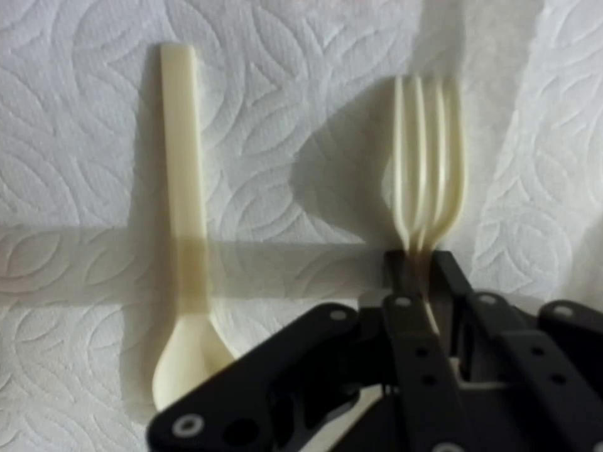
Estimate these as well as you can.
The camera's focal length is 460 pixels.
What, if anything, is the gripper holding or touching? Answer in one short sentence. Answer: The gripper is holding a cream-coloured fork.
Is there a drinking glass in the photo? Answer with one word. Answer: No
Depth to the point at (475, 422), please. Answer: 8.3 cm
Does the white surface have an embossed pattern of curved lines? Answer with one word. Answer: Yes
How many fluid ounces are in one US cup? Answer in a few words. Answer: 8 fluid ounces
